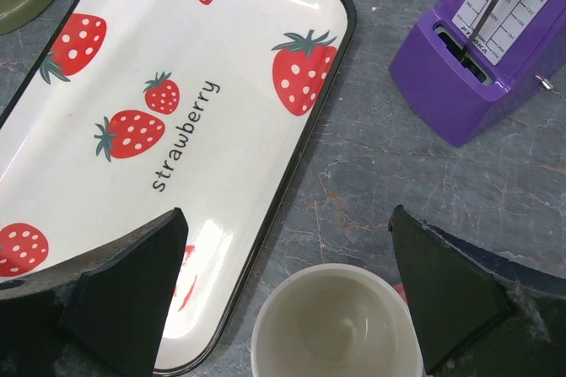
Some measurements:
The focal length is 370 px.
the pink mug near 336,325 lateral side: Right.
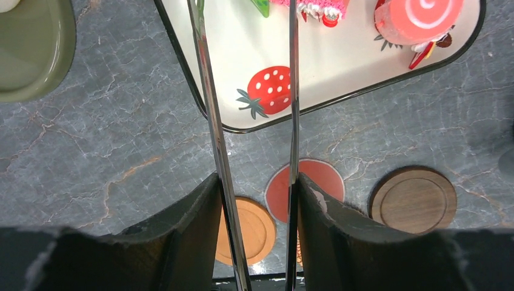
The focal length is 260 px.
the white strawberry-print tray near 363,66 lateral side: Right.
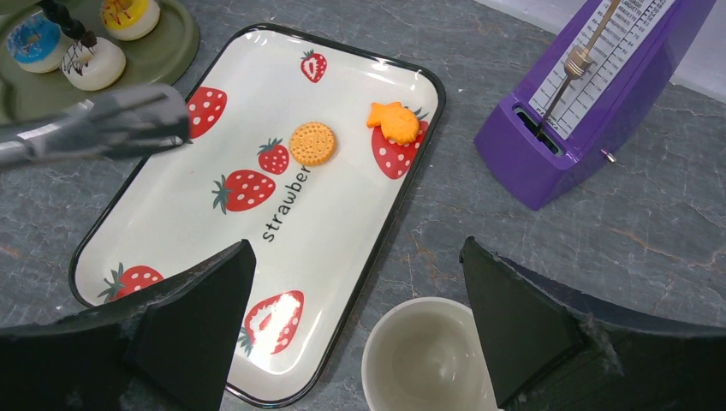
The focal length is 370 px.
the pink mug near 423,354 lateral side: Right.
